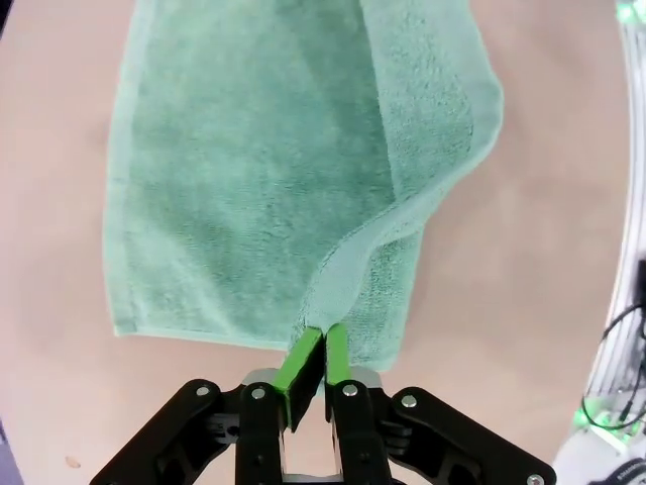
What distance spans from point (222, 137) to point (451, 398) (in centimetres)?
25.8

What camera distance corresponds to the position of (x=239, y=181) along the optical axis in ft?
0.763

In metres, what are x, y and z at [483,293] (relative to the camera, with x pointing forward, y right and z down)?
(0.251, 0.120, 0.033)

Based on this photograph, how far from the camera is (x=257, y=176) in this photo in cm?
23.2

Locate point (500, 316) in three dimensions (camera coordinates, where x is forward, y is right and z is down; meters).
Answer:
(0.255, 0.136, 0.052)

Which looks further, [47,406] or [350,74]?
[47,406]

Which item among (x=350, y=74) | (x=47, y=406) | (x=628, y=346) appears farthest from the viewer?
(x=628, y=346)

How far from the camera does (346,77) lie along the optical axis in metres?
0.223

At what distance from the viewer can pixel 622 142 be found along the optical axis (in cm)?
24.0

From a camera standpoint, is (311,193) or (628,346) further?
(628,346)

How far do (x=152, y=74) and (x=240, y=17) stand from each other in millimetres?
73

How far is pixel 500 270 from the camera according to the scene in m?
0.249

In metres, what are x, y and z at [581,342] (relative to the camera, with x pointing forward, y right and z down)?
(0.263, 0.233, 0.084)

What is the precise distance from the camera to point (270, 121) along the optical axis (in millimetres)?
228

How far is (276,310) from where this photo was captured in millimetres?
245

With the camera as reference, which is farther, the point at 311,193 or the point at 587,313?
the point at 587,313

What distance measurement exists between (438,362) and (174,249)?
20.8 cm

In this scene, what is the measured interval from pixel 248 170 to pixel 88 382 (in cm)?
22.1

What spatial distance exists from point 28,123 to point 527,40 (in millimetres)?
409

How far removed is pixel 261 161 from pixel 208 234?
6.0 cm

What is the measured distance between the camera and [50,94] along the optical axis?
216mm

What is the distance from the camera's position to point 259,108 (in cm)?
22.6

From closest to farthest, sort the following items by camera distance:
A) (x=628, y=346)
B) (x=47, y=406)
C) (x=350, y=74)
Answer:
(x=350, y=74) < (x=47, y=406) < (x=628, y=346)
